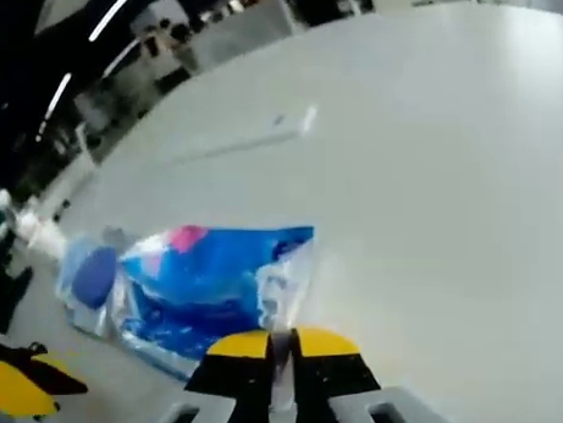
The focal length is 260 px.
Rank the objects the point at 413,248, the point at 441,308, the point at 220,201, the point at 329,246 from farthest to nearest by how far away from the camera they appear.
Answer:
the point at 220,201
the point at 329,246
the point at 413,248
the point at 441,308

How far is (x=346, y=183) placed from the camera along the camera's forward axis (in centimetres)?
17.6

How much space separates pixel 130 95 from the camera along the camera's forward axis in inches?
137.26

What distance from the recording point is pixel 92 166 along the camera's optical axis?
1.323 meters

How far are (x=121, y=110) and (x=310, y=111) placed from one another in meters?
4.607

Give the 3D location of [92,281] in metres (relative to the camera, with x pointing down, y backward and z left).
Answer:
(0.076, -0.218, 0.204)

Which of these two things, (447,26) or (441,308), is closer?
(441,308)

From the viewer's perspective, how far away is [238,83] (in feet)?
1.574

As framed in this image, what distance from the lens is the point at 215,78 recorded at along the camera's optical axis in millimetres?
640

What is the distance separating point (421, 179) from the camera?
15.0 centimetres

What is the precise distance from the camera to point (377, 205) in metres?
0.153

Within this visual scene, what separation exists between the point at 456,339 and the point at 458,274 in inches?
1.29

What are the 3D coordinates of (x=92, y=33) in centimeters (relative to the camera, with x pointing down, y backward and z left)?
(-301.0, -268.1, 315.4)

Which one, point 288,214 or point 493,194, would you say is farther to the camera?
point 288,214

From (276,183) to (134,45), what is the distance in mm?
4623

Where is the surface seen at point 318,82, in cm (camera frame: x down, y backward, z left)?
(-17.2, -31.4, -5.0)

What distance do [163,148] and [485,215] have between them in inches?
18.08

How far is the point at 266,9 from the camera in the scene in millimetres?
725

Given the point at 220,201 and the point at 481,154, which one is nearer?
the point at 481,154

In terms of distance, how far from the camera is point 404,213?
0.141 meters

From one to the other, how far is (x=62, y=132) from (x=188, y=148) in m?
4.783

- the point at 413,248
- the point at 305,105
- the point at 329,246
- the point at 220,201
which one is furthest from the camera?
the point at 305,105

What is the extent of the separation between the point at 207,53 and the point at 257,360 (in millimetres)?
1096
